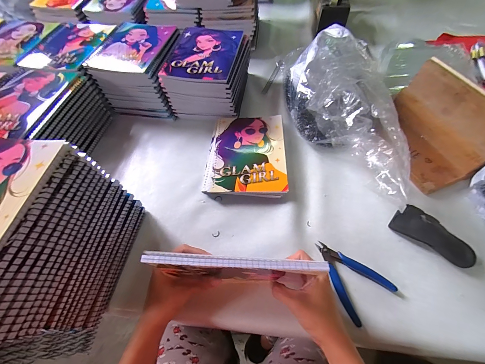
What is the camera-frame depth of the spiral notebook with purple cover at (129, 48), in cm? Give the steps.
Opposite edges: (83, 65), (176, 28)
Real size across the view ≈ 24.1 cm
Size in the image = sqrt((176 - 83)^2 + (65 - 28)^2) = 100 px
Focal length ≈ 230 px
Distance from the camera = focal length * real size / size in the image = 230 * 24.1 / 100 = 55.4 cm
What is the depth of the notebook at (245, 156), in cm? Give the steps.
Opposite edges: (203, 178), (287, 178)
Real size across the view ≈ 18.1 cm
Size in the image = 287 - 203 = 84 px
Distance from the camera = focal length * real size / size in the image = 230 * 18.1 / 84 = 49.6 cm
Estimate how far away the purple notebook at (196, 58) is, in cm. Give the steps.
Opposite edges: (160, 74), (242, 32)
Real size across the view ≈ 21.1 cm
Size in the image = sqrt((242 - 160)^2 + (74 - 32)^2) = 92 px
Distance from the camera = focal length * real size / size in the image = 230 * 21.1 / 92 = 52.8 cm
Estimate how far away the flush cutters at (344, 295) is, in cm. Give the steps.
Opposite edges: (318, 241), (361, 326)
Real size across the view ≈ 15.1 cm
Size in the image = sqrt((361 - 318)^2 + (326 - 241)^2) = 95 px
Distance from the camera = focal length * real size / size in the image = 230 * 15.1 / 95 = 36.6 cm
